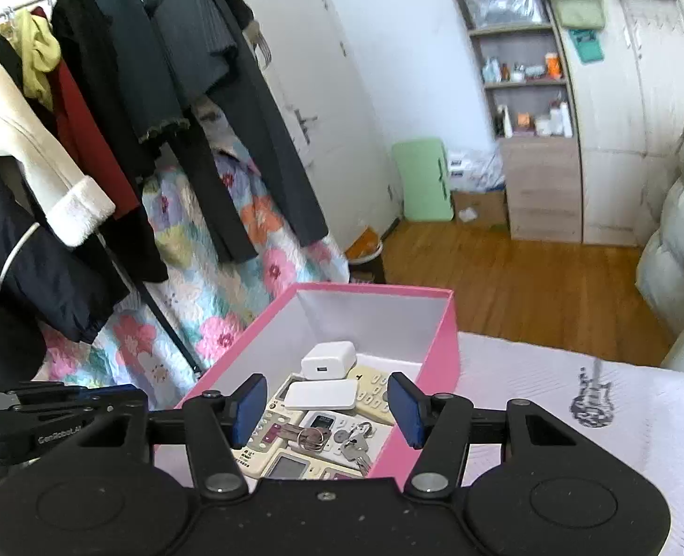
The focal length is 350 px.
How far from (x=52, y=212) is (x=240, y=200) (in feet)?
2.266

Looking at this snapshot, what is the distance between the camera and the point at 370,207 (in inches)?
89.37

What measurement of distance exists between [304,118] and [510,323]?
143.6cm

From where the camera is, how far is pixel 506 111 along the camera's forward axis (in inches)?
63.61

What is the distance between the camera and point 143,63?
64.6 centimetres

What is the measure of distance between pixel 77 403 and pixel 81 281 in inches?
15.42

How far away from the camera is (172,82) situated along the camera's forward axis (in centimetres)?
73.7

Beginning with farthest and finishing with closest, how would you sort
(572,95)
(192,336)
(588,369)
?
(572,95) > (192,336) > (588,369)

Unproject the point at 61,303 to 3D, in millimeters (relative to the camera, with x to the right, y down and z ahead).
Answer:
(-451, 32, 426)

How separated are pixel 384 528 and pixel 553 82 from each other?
198.9 centimetres

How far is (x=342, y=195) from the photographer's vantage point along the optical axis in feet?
6.622

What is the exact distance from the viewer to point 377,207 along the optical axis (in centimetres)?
234.4

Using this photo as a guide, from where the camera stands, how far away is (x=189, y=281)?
834 mm

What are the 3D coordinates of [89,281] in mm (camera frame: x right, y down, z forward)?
(-413, -1, 465)

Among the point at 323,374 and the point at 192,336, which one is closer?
the point at 323,374

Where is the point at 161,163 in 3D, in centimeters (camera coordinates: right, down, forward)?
(-51.2, -33.8, 86.5)

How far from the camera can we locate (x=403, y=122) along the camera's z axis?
2.176m

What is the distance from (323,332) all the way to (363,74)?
7.236 feet

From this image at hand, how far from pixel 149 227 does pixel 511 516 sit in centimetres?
75.5

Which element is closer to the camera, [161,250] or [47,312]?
[47,312]

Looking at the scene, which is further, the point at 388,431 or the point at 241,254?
the point at 241,254

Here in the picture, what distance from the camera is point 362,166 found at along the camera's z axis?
218.4cm

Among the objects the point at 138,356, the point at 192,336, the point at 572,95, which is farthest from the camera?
the point at 572,95
